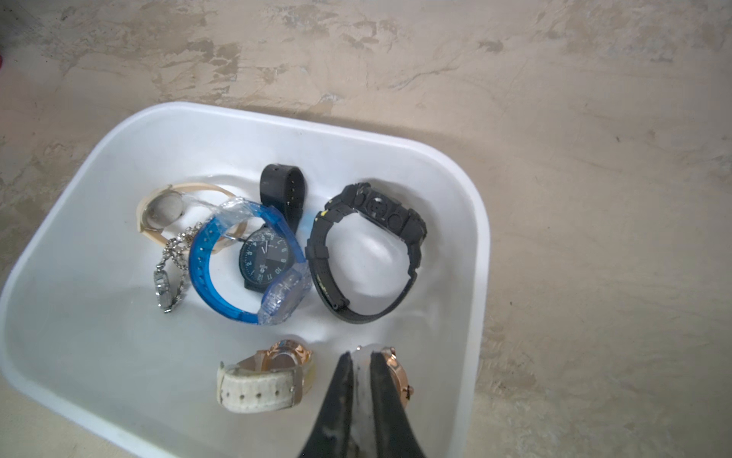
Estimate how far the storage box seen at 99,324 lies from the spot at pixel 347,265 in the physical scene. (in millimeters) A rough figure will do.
about 169 mm

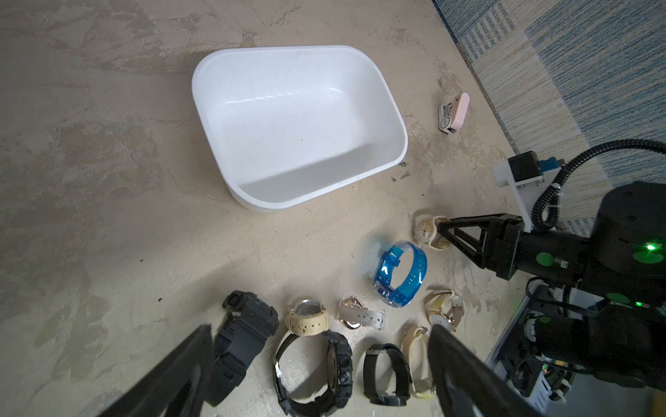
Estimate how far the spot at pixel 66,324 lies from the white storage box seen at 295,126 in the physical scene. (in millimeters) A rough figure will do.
about 284 mm

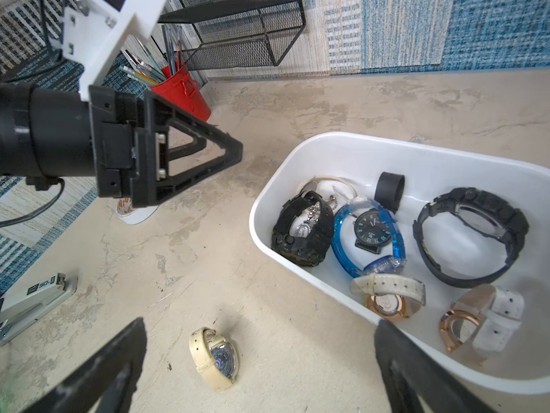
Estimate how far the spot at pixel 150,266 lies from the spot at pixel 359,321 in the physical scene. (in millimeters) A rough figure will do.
about 303 mm

